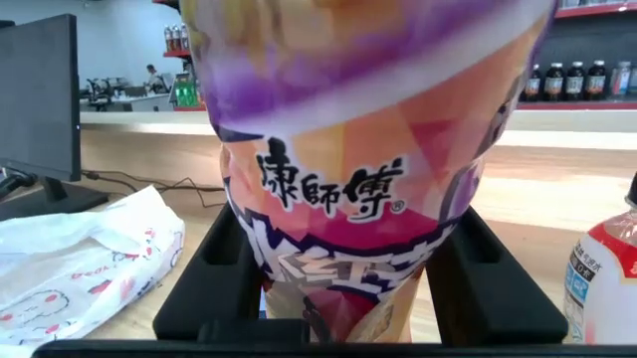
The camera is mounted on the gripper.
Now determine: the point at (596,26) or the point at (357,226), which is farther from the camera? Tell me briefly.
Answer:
That would be the point at (596,26).
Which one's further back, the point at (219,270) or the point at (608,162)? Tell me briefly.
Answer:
The point at (608,162) is the more distant one.
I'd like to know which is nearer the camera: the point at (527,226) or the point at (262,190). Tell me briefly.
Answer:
The point at (262,190) is closest.
